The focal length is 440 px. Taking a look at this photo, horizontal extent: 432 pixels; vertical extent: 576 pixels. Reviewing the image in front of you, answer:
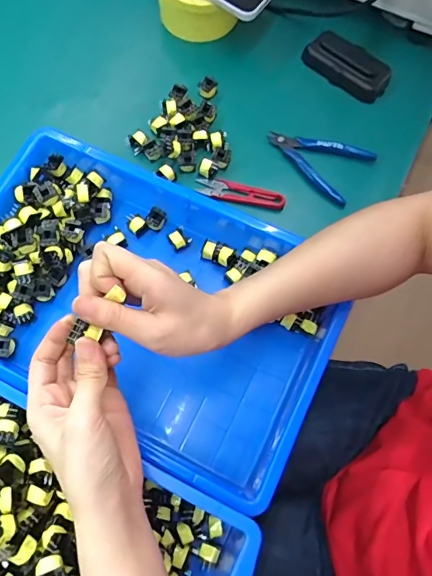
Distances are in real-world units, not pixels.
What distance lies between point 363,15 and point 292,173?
0.220 m

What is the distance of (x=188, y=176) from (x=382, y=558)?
0.440 metres

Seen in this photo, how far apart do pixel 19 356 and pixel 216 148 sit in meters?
0.316

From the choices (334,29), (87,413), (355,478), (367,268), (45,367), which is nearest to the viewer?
(87,413)

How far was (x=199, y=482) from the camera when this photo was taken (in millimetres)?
352

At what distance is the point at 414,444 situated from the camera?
0.465 metres

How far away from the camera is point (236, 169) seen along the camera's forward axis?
51.1 cm

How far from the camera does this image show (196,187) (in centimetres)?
51.0

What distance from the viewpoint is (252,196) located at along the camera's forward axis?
504 millimetres

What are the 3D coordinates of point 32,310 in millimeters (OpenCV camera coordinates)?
(-191, 24, 445)

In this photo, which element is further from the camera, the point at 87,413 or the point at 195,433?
the point at 195,433

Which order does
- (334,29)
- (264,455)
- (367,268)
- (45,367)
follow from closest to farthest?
(45,367), (367,268), (264,455), (334,29)

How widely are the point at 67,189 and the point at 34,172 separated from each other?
0.038 meters

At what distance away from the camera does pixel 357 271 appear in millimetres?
363

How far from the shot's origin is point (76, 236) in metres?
0.449

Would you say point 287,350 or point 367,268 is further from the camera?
point 287,350

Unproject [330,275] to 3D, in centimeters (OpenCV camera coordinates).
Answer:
(9.0, -1.0, 35.7)

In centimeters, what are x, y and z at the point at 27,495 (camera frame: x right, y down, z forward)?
(-14.8, 16.3, 33.3)

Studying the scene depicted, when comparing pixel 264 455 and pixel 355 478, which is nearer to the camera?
pixel 264 455

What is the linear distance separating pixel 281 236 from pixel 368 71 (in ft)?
0.854

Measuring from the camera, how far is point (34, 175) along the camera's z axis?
17.89 inches

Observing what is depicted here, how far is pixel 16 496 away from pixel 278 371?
257mm

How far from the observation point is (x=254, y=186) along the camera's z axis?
1.659 ft
